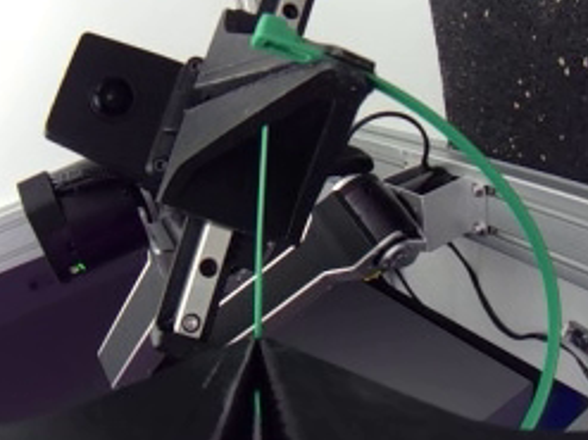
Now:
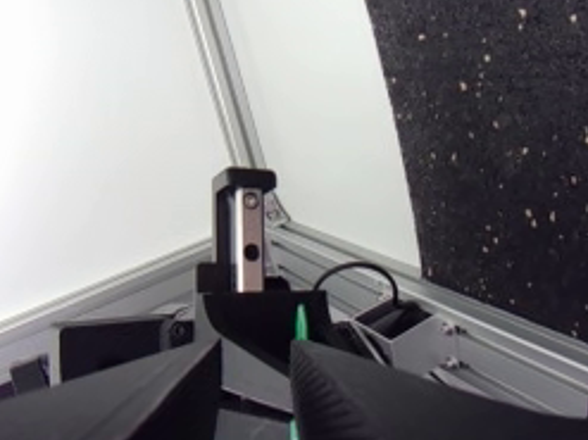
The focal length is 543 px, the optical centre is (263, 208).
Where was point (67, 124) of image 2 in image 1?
[86, 5]
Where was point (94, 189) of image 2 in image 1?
hidden
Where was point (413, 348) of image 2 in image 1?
[441, 211]
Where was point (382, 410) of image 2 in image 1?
on the gripper
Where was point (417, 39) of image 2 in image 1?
out of view
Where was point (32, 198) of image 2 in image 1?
[45, 78]
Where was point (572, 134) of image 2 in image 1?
out of view
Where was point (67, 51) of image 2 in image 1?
out of view
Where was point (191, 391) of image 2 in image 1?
on the gripper
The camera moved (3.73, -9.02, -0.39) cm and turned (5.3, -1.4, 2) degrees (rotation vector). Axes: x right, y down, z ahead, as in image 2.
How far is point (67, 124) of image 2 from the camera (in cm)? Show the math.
In image 1: (86, 5)
Lens distortion: too large to triangulate
Estimated depth: about 72.1 cm
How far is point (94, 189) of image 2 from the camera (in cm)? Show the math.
In image 1: hidden, so can't triangulate
Estimated depth: about 75.3 cm
